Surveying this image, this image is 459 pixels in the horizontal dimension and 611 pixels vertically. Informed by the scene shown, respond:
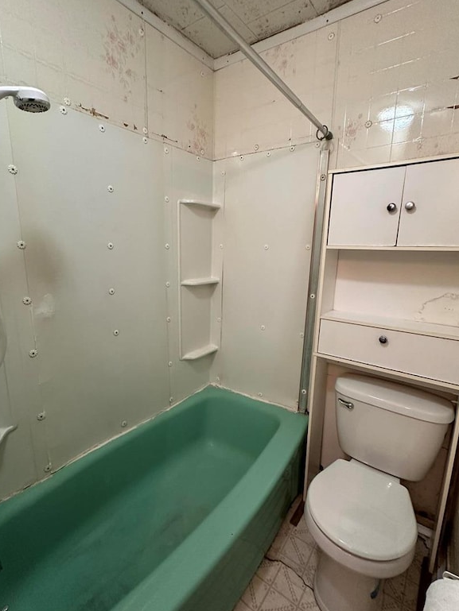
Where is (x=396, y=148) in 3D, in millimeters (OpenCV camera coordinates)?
(727, -685, 1302)

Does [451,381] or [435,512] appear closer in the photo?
[451,381]

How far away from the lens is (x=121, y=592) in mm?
1105

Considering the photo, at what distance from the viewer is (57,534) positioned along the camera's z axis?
1181 mm

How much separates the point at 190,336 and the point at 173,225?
2.23 ft

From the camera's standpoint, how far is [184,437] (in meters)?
1.79

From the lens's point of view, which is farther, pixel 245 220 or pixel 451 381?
pixel 245 220

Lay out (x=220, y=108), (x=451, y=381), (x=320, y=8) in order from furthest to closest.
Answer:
(x=220, y=108)
(x=320, y=8)
(x=451, y=381)

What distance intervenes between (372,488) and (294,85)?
6.28 ft

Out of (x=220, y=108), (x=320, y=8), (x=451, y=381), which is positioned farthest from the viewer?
(x=220, y=108)

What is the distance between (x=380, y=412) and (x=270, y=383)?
0.64 meters

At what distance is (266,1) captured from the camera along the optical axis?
128 cm

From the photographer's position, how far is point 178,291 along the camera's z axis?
1.68 meters

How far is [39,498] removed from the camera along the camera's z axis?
1.11 metres

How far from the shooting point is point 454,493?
1371mm

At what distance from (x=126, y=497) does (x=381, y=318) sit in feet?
5.02

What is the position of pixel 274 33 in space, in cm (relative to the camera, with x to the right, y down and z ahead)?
(22, -138, 149)

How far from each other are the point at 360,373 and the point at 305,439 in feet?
1.50

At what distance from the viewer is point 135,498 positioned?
1.47 meters

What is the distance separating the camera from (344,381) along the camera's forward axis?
56.6 inches

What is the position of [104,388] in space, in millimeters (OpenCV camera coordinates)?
(-592, 394, 1362)

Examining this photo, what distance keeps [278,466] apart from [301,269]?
98 cm
